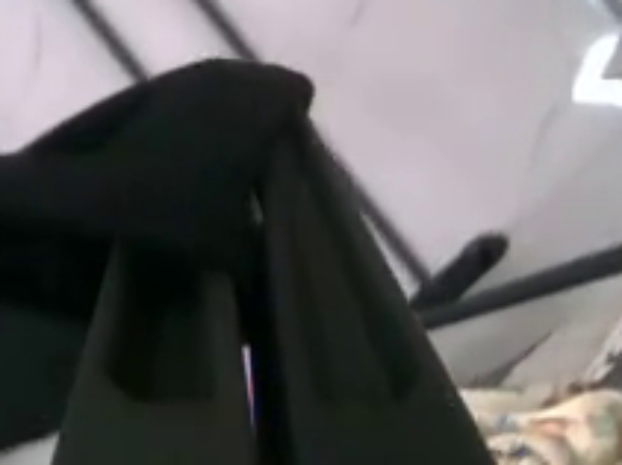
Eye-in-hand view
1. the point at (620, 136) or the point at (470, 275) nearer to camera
point at (470, 275)
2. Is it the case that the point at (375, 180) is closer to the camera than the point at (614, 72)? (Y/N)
Y
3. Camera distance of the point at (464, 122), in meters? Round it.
1.4
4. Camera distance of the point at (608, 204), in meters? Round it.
1.4
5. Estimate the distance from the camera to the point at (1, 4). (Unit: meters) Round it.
1.1
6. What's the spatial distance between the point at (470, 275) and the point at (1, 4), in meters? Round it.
0.7
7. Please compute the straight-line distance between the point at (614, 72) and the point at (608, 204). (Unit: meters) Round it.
0.2
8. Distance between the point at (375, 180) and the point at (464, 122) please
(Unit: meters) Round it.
0.2
